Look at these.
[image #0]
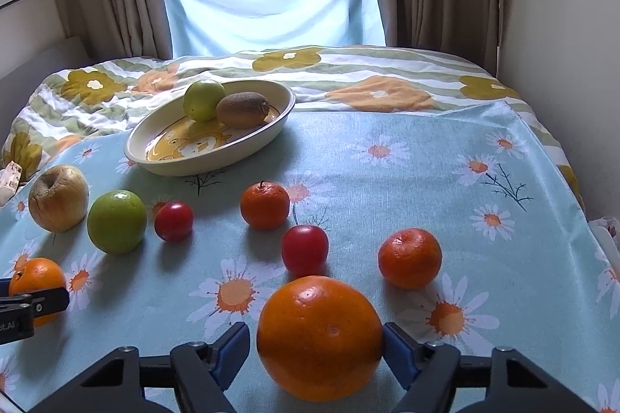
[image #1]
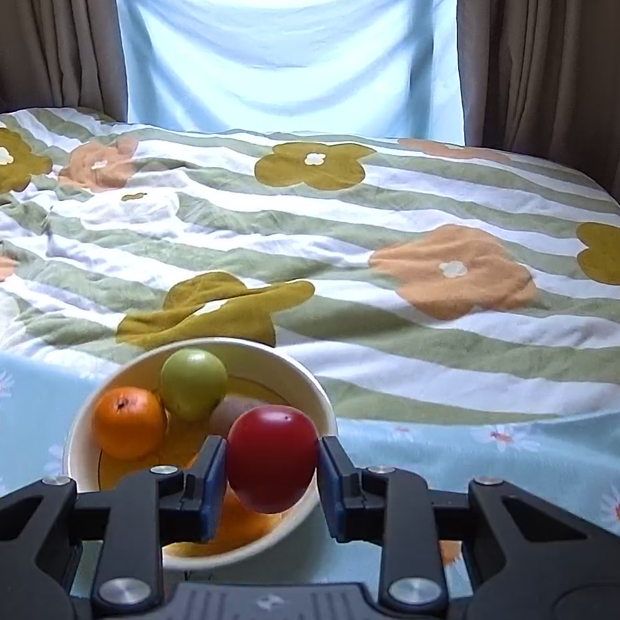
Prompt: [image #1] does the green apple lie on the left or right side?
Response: left

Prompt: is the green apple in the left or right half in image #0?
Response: left

